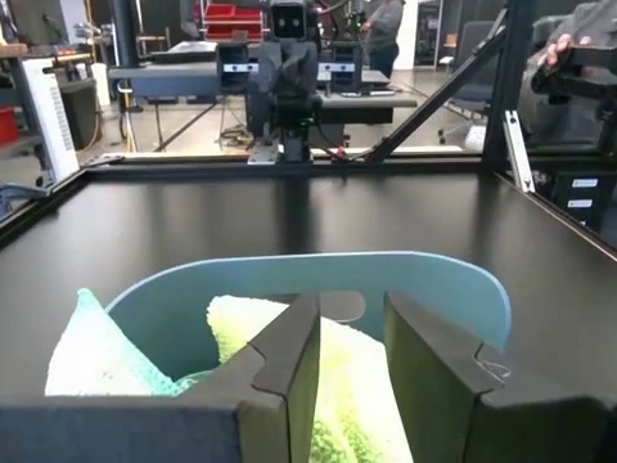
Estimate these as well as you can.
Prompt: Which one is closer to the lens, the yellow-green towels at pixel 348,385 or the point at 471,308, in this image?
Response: The yellow-green towels at pixel 348,385.

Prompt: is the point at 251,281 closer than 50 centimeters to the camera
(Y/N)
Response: Y.

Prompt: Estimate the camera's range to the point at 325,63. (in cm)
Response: 55.1 centimeters.

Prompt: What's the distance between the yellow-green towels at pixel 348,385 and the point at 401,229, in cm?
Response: 39.3 centimeters.

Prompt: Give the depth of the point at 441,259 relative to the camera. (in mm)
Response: 217 millimeters.

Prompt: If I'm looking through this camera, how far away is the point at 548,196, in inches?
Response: 30.8 inches.

